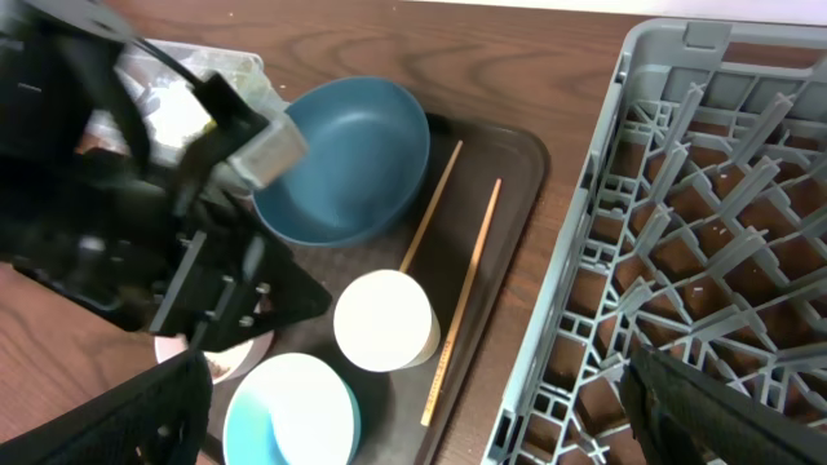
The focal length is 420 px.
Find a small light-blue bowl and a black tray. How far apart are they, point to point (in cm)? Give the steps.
Small light-blue bowl: pixel (343, 194), depth ≈ 47.2 cm
Black tray: pixel (504, 154), depth ≈ 43.4 cm
Gap across the image ≈ 17.7 cm
Depth gap = 47.2 − 43.4 = 3.8 cm
Total distance = √(gap across the image² + depth gap²) = √(17.7² + 3.8²) = 18.1 cm
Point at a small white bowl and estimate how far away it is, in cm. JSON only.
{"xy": [237, 367], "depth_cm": 39.2}
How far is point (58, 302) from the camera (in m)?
0.536
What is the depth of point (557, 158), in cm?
41.8
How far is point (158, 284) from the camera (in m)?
0.218
